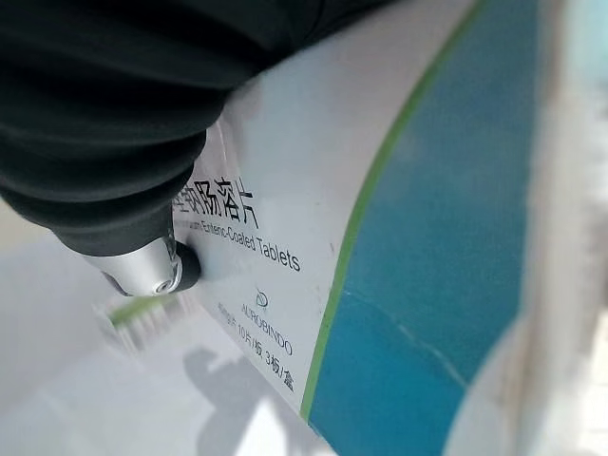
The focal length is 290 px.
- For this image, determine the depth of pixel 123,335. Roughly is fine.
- Looks like 25 centimeters.
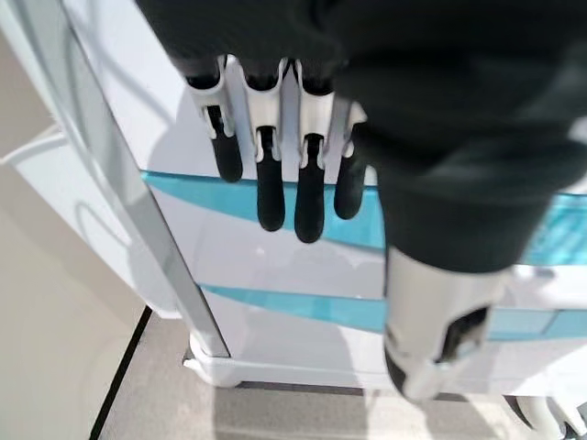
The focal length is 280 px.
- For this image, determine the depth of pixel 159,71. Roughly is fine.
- Looks like 10 centimeters.
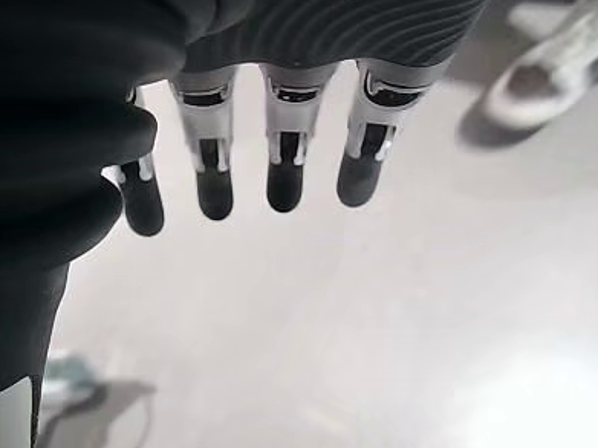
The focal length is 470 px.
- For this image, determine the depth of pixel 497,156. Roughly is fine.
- Looks like 71 centimeters.
